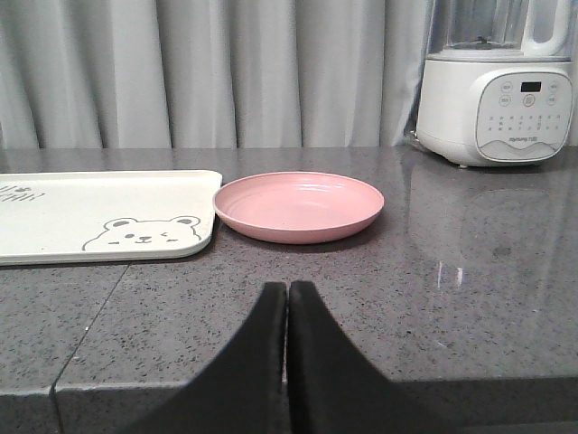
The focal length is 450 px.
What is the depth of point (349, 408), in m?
0.065
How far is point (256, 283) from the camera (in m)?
0.391
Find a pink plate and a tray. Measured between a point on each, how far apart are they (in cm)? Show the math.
Pink plate: at (280, 207), depth ≈ 55.0 cm
Tray: at (69, 216), depth ≈ 52.4 cm
Offset across the image ≈ 24.5 cm
Depth offset = 55.0 − 52.4 = 2.6 cm
Distance = √(offset across the image² + depth offset²) = √(24.5² + 2.6²) = 24.6 cm
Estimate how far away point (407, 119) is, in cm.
87.4
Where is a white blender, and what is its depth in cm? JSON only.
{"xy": [497, 99], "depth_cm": 66.0}
